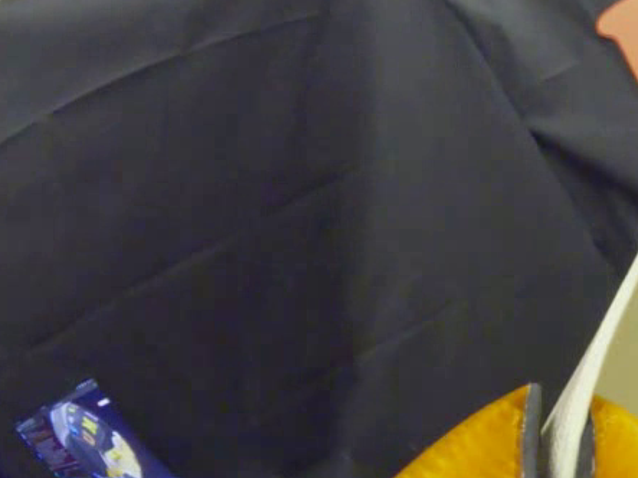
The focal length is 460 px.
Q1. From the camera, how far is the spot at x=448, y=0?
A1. It's roughly 92.0 centimetres from the lens.

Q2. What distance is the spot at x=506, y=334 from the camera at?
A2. 86.4 centimetres or so.

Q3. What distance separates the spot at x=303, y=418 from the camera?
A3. Maybe 85.1 centimetres.

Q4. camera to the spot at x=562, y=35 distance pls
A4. I'd say 77.2 centimetres.

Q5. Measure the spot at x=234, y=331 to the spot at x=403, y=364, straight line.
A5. Approximately 32.9 centimetres.

